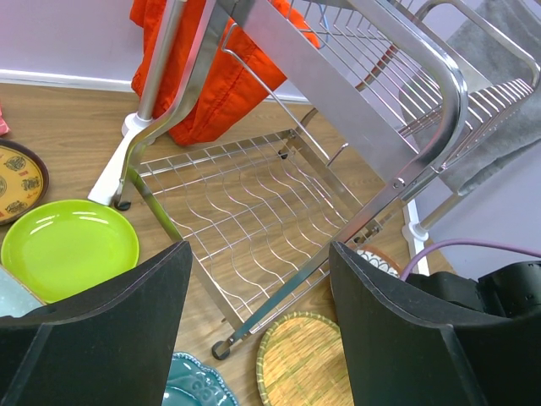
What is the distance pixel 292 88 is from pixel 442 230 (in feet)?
1.840

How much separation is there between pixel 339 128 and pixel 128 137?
447 mm

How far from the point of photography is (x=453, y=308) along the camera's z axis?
7.5 centimetres

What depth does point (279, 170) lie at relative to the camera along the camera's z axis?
72.1 centimetres

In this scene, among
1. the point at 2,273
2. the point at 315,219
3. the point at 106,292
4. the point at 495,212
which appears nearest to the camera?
the point at 106,292

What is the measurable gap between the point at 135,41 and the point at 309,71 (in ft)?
1.756

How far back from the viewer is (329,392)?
466 millimetres

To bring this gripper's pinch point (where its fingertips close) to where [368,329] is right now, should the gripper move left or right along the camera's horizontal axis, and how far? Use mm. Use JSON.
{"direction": "right", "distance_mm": 33}

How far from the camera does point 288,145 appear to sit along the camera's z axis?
732mm

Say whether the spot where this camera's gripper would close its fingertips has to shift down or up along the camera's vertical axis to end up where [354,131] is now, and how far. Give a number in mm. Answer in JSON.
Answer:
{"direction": "up", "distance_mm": 70}

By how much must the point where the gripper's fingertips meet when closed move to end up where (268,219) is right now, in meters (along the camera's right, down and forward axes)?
(-0.002, 0.004, 0.472)

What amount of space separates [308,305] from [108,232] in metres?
0.330

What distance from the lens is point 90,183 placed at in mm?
502

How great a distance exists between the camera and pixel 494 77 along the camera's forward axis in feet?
1.706

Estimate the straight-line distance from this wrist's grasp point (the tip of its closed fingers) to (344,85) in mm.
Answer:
132

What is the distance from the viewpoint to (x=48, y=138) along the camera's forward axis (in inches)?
20.23

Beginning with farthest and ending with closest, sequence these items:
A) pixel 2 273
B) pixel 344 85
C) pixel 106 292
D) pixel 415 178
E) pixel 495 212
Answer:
pixel 495 212
pixel 2 273
pixel 344 85
pixel 415 178
pixel 106 292

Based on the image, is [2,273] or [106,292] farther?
[2,273]

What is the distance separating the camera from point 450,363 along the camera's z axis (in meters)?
0.052

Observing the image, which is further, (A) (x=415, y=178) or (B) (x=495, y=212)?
(B) (x=495, y=212)

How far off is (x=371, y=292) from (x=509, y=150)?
0.520 meters

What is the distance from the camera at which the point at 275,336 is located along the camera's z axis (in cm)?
47.2

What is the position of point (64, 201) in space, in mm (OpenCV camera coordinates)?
(-281, -7, 443)

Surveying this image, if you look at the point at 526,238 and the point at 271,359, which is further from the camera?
the point at 526,238

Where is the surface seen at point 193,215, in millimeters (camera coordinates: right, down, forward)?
(-132, 14, 550)

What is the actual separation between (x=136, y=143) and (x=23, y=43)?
13.40 inches

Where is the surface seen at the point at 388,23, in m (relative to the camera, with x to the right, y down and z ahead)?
(0.060, -0.096, 0.171)
